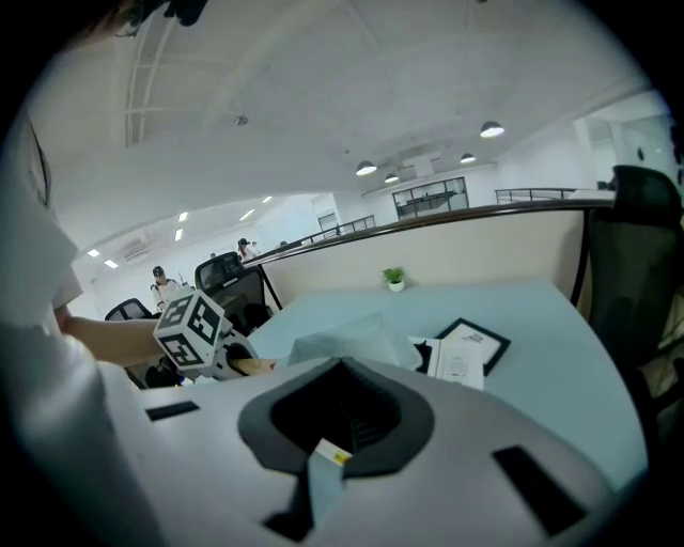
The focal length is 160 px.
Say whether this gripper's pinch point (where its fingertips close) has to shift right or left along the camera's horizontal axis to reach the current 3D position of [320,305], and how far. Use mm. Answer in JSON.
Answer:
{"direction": "left", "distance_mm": 106}

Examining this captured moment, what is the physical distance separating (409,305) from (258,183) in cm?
362.2

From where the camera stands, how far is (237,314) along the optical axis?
0.960m

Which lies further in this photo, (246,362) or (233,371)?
(246,362)

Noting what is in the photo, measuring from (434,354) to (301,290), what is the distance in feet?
3.019

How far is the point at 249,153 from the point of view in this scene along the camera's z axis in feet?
7.902

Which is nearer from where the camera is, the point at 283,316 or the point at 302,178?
the point at 283,316

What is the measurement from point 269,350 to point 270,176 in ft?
12.053

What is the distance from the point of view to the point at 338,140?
345.3 cm

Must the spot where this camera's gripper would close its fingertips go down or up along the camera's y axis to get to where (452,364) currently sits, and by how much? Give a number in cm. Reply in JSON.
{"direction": "down", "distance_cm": 10.1}

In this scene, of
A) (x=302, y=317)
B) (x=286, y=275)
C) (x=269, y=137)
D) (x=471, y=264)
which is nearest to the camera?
(x=471, y=264)

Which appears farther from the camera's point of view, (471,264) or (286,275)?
(286,275)

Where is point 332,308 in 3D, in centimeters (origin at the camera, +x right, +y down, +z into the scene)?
(-4.6, 14.5, 70.0)

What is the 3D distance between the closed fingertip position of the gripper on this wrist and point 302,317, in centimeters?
63.1

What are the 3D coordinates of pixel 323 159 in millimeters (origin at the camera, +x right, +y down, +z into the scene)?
(-554, -3212, 3896)

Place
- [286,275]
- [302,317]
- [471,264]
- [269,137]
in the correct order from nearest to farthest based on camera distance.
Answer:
1. [471,264]
2. [302,317]
3. [286,275]
4. [269,137]

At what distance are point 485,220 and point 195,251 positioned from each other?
7.049 m

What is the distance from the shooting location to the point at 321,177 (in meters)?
4.116

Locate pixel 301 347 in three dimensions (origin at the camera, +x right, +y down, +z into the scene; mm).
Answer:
(-86, 151, 315)

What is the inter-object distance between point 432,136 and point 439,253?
5.913 meters

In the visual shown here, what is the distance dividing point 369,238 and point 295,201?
5798 mm

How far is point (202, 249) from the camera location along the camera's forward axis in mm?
4695

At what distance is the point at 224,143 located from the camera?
6.470ft

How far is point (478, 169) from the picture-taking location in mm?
4260

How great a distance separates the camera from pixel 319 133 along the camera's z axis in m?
2.999

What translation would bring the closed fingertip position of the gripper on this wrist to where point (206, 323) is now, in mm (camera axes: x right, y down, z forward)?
(-177, 11, 68)

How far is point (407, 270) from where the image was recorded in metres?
0.670
